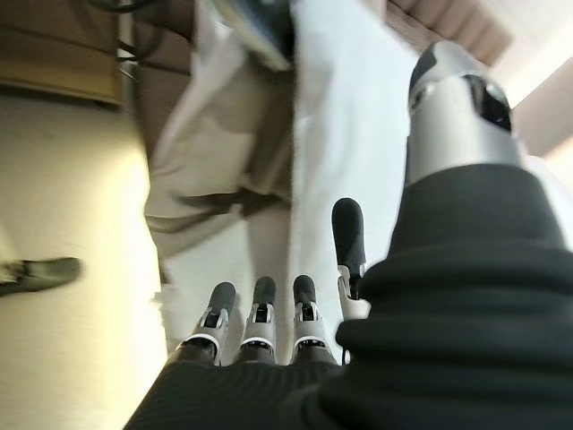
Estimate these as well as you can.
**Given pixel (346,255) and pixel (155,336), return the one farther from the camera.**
As for pixel (346,255) and pixel (155,336), the farther away is pixel (155,336).

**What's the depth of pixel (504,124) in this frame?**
Seen from the camera, pixel (504,124) lies at a depth of 0.057 meters.

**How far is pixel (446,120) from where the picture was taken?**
By my estimate, pixel (446,120) is 0.061 meters from the camera.

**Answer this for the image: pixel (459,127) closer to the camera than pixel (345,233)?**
yes

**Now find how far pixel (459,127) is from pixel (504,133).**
From pixel (504,133) to pixel (459,127) it is 0.008 meters.

